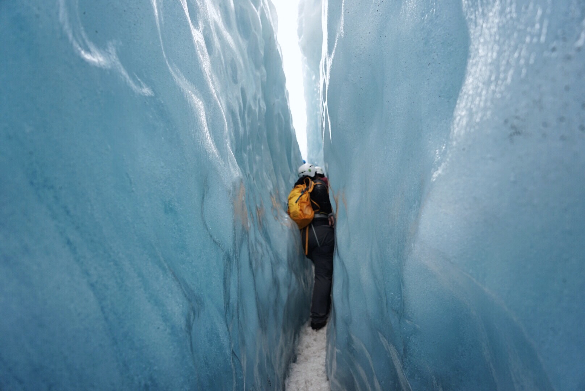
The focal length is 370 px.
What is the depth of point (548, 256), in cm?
159.0
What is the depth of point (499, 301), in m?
1.694
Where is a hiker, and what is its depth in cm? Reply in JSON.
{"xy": [317, 239], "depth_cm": 377.4}
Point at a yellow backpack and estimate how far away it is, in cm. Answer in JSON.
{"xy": [301, 204], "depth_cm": 376.2}
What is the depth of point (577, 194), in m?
1.543
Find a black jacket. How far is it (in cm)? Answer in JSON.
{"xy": [318, 195], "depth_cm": 384.0}
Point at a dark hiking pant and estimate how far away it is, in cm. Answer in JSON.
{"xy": [322, 266], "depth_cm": 375.5}
